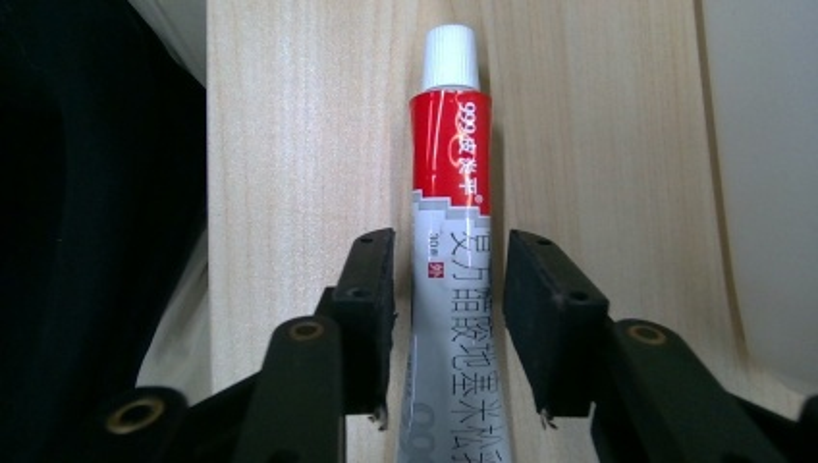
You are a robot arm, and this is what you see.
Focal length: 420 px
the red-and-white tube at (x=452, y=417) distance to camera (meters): 0.101
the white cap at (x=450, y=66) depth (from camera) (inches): 4.2
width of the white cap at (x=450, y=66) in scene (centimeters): 1.3
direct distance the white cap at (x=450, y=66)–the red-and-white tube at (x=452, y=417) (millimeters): 87
